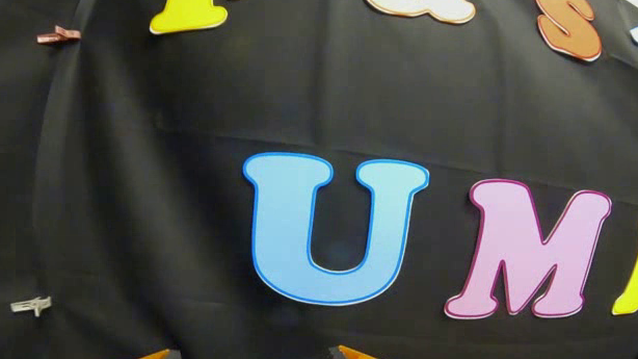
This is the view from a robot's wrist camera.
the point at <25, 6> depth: 43.4 cm
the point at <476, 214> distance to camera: 55.9 cm
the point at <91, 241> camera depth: 57.8 cm
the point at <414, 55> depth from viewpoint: 58.4 cm
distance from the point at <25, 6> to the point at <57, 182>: 50.6 cm
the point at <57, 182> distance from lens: 56.3 cm
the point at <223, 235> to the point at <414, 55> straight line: 53.3 cm
